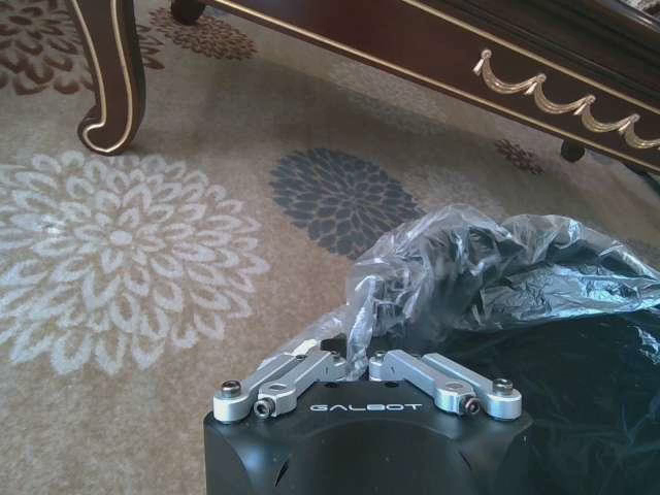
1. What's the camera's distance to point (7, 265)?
51.8 centimeters
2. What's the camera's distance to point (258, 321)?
60.3 centimeters
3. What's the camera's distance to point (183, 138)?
82.2 centimeters
